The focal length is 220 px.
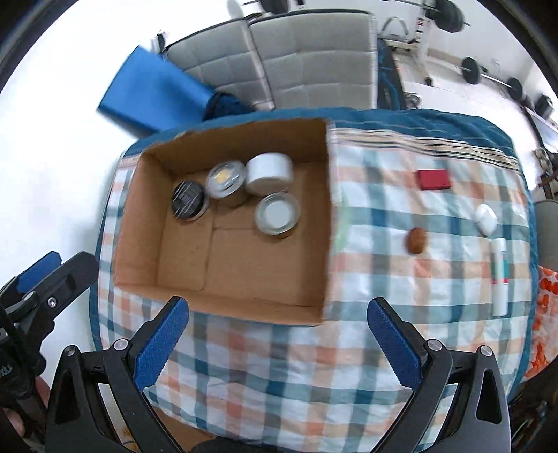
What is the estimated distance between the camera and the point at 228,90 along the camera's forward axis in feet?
2.590

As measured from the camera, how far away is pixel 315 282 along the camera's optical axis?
321 millimetres

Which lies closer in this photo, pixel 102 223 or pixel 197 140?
pixel 197 140

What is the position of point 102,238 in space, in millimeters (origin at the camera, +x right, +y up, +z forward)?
(-508, -7, 469)

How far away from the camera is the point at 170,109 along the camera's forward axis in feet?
2.120

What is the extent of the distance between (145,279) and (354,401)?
44.1cm

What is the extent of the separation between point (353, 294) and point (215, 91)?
0.979m

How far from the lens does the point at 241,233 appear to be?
0.366 meters

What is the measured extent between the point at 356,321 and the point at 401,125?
36.7cm

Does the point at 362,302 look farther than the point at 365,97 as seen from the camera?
No

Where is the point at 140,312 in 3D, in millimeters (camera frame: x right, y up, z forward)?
(-307, -171, 390)

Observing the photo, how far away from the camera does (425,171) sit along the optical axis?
302 millimetres

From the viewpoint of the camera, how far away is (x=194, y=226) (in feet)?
1.287

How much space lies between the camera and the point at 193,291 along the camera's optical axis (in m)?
0.368

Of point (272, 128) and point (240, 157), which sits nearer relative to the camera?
point (272, 128)

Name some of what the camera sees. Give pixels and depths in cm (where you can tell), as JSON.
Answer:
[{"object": "black-lidded tin", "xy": [188, 200], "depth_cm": 37.4}, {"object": "white tub", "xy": [269, 171], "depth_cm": 31.2}, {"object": "open cardboard box", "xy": [265, 300], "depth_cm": 33.4}, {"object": "white tube", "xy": [499, 275]}, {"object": "red rectangular case", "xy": [433, 179], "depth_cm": 29.6}, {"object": "silver tin", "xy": [227, 179], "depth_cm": 33.6}]

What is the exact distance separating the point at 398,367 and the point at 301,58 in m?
0.809

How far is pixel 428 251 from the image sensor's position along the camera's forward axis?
28.6cm
